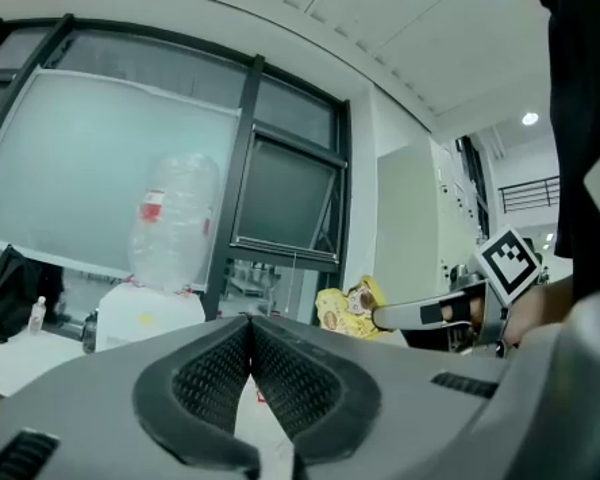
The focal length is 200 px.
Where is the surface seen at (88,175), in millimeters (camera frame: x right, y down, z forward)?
(-1240, -372, 769)

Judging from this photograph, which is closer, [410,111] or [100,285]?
[100,285]

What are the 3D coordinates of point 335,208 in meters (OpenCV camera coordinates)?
(0.318, -0.268, 1.820)

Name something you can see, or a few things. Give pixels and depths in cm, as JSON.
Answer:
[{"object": "packet", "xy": [345, 308], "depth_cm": 25.8}]

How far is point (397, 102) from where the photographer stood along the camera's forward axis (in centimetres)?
197.6

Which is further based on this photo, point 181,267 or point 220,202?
point 220,202

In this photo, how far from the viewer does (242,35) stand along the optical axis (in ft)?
3.754

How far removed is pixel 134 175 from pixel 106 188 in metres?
0.199

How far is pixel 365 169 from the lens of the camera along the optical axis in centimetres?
167.3

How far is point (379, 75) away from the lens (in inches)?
68.51

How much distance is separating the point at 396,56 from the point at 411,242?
1.866 metres

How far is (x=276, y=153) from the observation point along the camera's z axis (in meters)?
1.505

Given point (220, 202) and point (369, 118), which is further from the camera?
point (369, 118)

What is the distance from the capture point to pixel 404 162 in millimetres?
1389

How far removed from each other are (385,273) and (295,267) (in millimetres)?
623

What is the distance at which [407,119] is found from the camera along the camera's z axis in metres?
2.078

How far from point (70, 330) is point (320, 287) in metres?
1.869

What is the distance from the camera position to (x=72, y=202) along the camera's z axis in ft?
2.345
